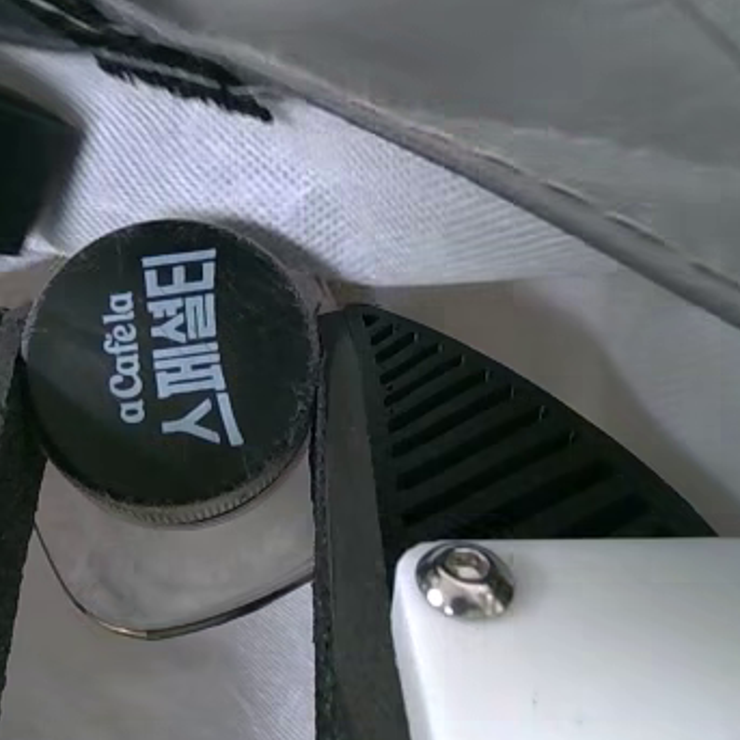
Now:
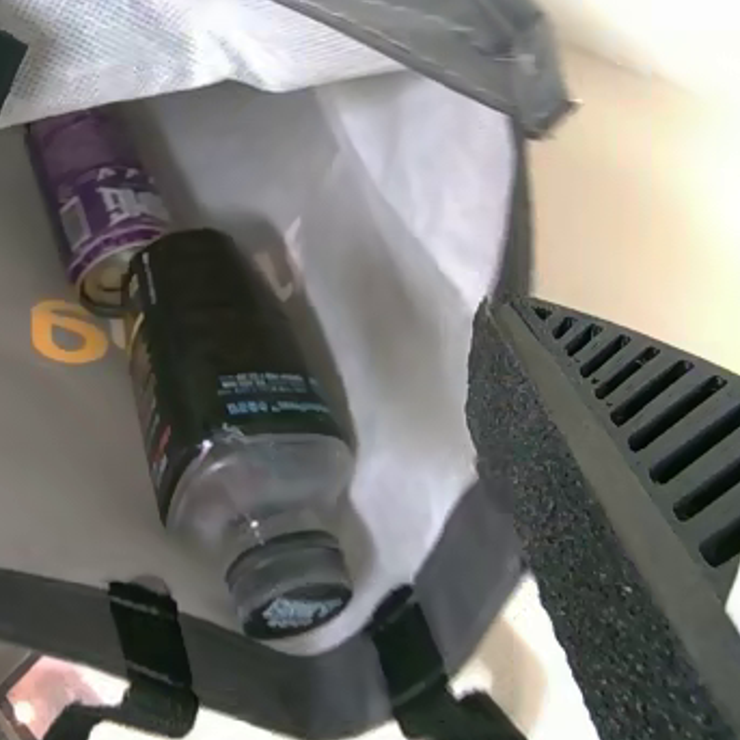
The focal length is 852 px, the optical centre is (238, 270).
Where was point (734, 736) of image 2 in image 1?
on the gripper
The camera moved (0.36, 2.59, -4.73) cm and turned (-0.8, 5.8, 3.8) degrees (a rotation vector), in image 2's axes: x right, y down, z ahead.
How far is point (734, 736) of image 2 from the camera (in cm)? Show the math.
In image 1: it moves with the camera, so can't triangulate
Depth by eye ≈ 5.4 cm
